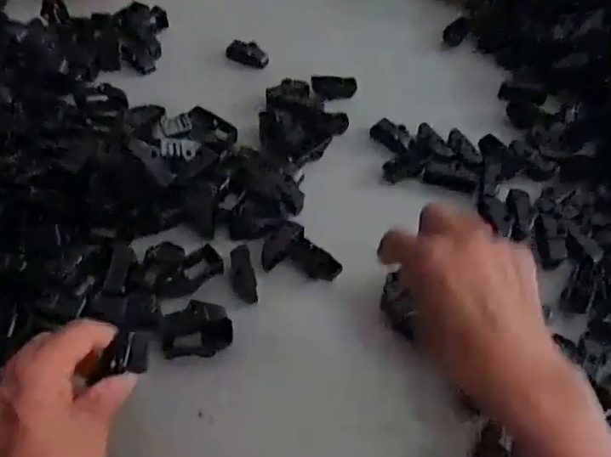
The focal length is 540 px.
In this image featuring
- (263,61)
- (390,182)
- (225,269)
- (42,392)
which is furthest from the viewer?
(263,61)

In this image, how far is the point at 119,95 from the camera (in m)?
0.522

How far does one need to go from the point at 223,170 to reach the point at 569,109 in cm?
33.9

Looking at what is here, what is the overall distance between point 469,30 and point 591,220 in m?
0.274

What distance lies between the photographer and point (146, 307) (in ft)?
1.288

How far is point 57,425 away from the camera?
263mm

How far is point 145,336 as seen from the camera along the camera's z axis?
0.373 meters

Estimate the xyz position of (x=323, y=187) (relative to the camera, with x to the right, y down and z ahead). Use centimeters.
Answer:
(1.6, -3.6, 47.0)

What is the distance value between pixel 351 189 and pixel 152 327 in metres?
0.202

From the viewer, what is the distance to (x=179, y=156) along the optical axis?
46.3 centimetres

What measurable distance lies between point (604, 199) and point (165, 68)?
0.439 meters

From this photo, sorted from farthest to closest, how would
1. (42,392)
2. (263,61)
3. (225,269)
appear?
(263,61)
(225,269)
(42,392)

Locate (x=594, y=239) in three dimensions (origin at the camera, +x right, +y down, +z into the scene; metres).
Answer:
(0.232, 0.009, 0.432)

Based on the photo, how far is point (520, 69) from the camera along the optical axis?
1.865 ft

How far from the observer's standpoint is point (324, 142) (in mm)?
497

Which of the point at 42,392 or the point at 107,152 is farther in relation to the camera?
the point at 107,152

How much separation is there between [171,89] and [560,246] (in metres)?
0.390

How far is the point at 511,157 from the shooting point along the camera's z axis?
19.24 inches

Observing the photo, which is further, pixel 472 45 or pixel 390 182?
pixel 472 45

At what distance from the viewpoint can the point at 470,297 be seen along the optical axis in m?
0.287

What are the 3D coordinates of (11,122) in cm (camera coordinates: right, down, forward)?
(-25.0, -9.0, 45.8)

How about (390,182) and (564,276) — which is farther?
(390,182)
